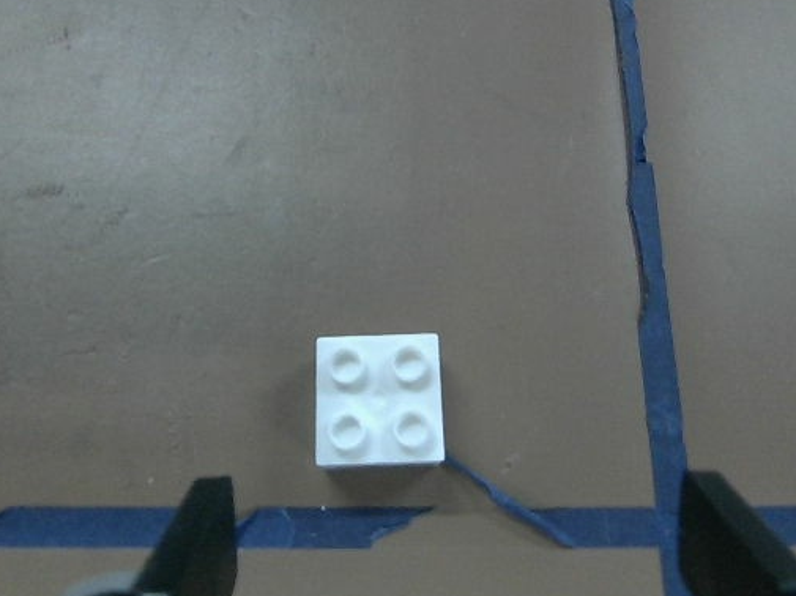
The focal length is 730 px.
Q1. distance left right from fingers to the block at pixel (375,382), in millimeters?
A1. Just about 18 mm left.

